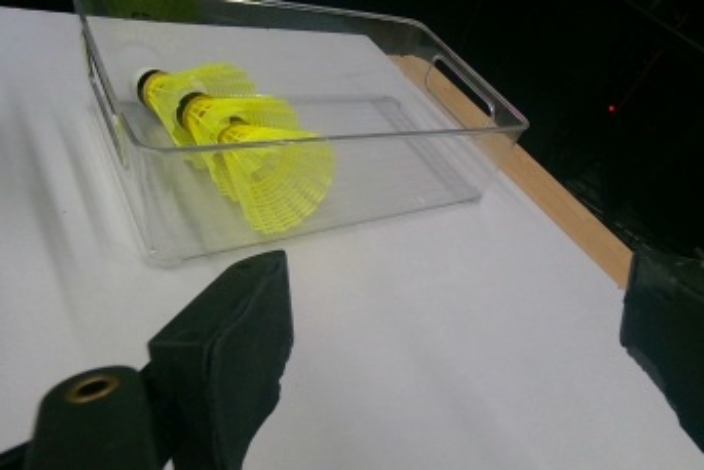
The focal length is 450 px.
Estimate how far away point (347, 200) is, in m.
0.279
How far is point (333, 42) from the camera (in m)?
0.369
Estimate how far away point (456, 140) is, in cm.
28.6
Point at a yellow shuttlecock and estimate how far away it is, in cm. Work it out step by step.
Pixel: (282, 171)
Opposite edges: (235, 184), (332, 149)
Span in pixels = sqrt((332 - 235)^2 + (184 - 149)^2) = 103 px
Physical span ≈ 5.1 cm
Distance = focal length * physical span / span in pixels = 450 * 5.1 / 103 = 22.3 cm
